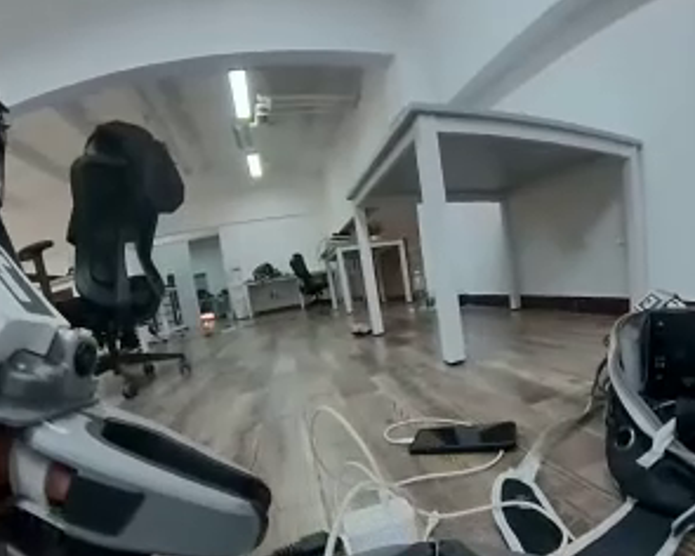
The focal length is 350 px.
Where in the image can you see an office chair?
(121, 220)

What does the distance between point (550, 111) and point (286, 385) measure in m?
1.866

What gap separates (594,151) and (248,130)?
5447 mm

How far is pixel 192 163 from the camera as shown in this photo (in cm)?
717.2

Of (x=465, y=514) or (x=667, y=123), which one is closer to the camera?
(x=465, y=514)

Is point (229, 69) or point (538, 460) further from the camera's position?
point (229, 69)

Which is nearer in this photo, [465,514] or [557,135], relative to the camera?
[465,514]

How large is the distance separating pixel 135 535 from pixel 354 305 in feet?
15.213

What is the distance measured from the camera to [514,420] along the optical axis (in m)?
0.535

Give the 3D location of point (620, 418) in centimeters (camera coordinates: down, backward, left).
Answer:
(15.1, -30.6, -31.3)

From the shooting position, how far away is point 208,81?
4.647 meters

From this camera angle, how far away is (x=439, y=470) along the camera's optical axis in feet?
1.402

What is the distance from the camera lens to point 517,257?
210.5 cm

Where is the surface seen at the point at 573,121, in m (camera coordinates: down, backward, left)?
(-0.851, -1.545, -1.063)

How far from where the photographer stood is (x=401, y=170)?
143.5cm

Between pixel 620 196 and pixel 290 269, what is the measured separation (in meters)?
5.992

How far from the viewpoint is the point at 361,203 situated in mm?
1936

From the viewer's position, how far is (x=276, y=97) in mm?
4802
